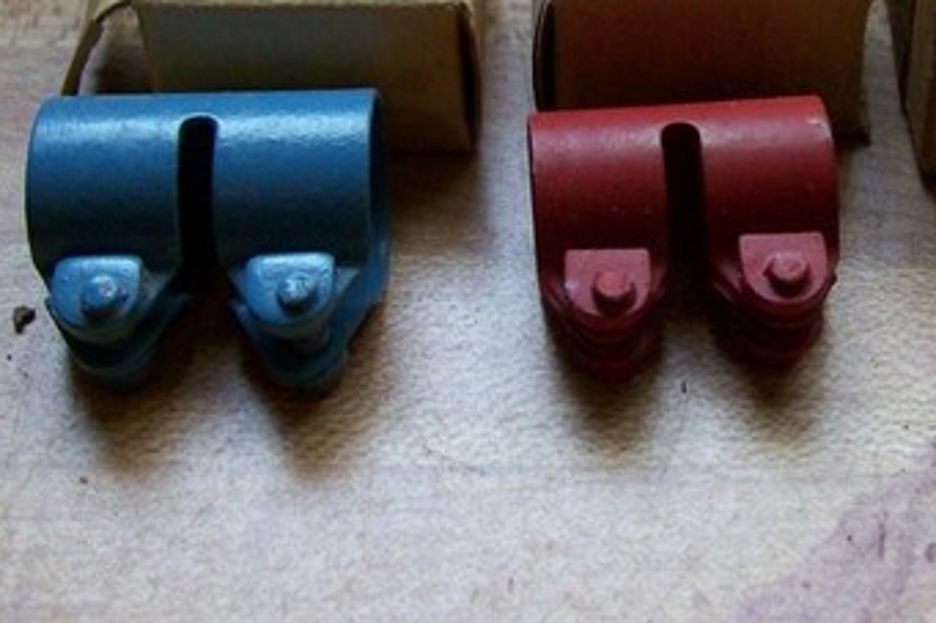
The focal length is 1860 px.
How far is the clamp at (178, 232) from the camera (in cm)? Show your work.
Endpoints: (26, 239), (389, 239)
Physical size ≈ 4.4 cm
Apparent size = 389 - 26 = 363 px
Depth = focal length × physical size / apparent size = 1860 × 4.4 / 363 = 22.5 cm
